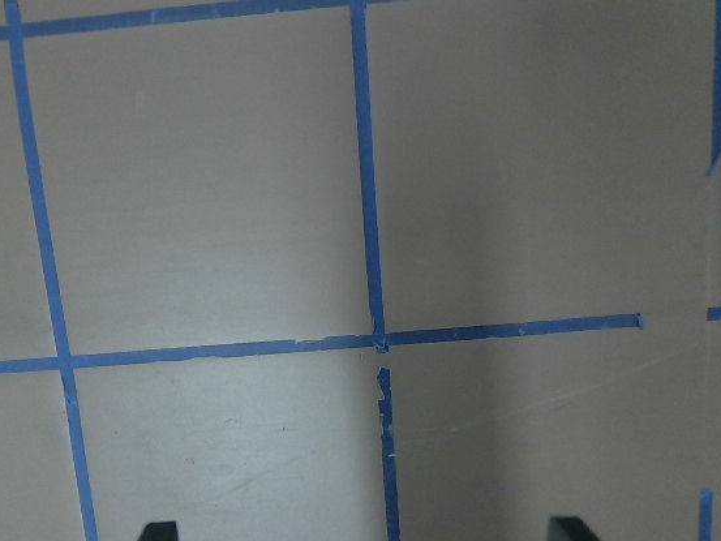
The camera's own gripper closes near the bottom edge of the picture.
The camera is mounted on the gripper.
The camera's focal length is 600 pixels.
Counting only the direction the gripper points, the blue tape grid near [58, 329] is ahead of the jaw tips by 11.7 in.
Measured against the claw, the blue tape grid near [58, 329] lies left.
